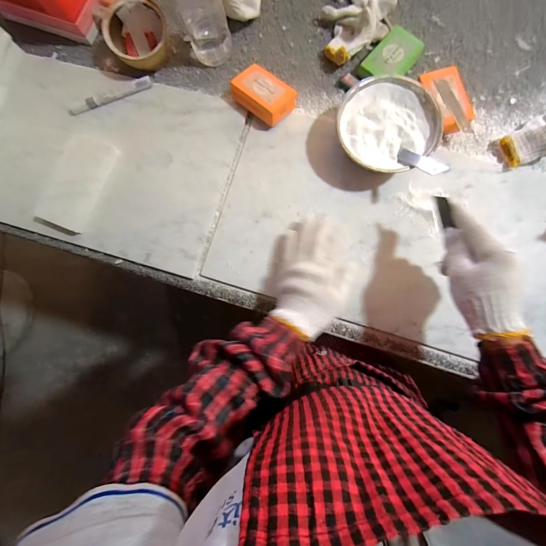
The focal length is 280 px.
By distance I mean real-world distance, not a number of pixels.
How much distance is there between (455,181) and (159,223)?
47.4cm

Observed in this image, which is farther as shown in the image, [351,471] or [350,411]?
[350,411]

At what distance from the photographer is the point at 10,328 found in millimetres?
1272

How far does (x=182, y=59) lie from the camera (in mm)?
501

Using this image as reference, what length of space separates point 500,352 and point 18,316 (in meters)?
1.740

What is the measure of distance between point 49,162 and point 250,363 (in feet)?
1.548

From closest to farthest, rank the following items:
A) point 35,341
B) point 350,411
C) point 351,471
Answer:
point 351,471, point 350,411, point 35,341

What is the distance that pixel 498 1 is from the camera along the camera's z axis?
0.491 m

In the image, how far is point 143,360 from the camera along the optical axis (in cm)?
126.7

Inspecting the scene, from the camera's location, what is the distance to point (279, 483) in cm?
16.7

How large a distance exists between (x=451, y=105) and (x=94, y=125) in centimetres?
58.2

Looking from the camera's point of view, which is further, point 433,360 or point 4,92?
point 4,92

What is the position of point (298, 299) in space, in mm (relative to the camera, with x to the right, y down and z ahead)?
(34, 35, 369)

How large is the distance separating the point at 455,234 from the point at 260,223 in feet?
0.873

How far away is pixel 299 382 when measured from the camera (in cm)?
36.2

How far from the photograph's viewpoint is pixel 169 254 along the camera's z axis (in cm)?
44.5

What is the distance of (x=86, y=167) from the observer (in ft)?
1.482

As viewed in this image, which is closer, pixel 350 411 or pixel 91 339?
pixel 350 411

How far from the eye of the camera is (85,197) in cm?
45.0

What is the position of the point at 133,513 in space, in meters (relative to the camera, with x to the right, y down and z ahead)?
(-0.096, 0.166, 0.193)

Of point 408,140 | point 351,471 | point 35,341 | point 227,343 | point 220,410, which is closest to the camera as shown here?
point 351,471

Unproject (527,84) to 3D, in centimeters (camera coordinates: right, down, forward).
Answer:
(43.0, -31.9, 47.2)

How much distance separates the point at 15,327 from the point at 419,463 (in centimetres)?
168.4
